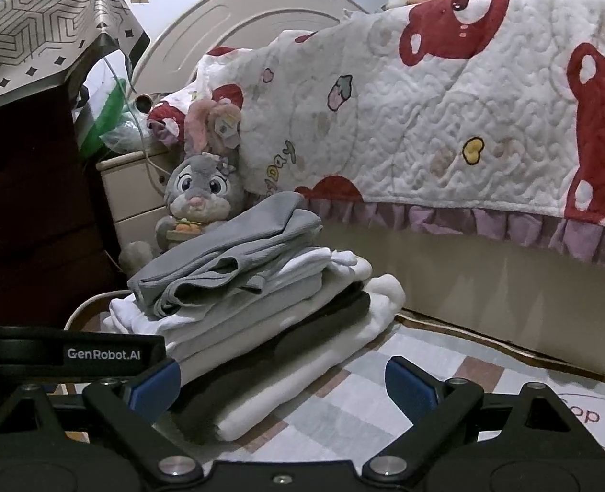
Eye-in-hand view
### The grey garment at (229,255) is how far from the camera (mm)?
401 millimeters

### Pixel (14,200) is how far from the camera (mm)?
533 millimeters

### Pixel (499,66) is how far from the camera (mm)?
421 millimeters

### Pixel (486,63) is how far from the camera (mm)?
437 millimeters

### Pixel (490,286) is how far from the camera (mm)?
527 millimeters

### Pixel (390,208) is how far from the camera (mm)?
628 millimeters

